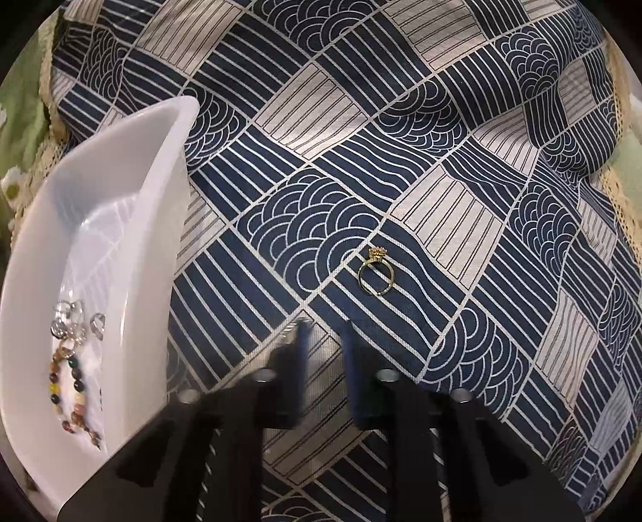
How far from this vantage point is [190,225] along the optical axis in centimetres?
15.8

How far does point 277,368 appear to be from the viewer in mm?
83

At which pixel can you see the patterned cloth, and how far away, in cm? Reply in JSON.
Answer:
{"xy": [361, 161], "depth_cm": 17.3}

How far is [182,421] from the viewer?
51 millimetres

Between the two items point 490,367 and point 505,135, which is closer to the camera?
point 490,367

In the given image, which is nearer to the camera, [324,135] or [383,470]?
[383,470]

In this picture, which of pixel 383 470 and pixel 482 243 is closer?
pixel 383 470

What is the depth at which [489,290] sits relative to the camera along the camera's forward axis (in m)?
0.132

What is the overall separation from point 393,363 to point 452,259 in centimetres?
7.5

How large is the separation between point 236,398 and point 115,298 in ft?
0.182

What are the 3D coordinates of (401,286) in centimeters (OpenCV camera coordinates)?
(4.6, 1.1, 13.5)

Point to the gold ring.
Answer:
(376,272)

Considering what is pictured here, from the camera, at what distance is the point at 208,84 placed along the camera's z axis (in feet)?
0.497

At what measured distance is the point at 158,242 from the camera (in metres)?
0.105

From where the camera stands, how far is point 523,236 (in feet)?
0.483

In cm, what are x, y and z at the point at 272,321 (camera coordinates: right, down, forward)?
(-2.6, 3.0, 13.0)

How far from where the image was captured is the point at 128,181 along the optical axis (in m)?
0.164

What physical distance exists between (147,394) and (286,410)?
6.5cm

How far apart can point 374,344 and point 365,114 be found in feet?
0.598

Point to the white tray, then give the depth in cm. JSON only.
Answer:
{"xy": [133, 225], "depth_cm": 7.8}
